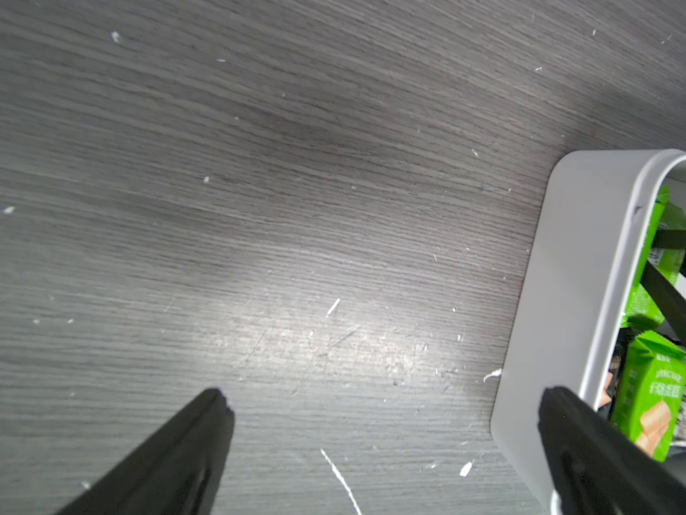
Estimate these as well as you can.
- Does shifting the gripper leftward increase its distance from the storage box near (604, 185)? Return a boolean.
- True
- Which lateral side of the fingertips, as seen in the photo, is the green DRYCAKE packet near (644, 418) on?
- Right.
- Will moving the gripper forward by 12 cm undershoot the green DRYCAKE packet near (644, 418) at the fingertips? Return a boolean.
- False
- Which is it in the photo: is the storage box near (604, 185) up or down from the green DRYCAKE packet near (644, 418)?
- Up.
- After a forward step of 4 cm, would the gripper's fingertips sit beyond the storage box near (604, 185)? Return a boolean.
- False
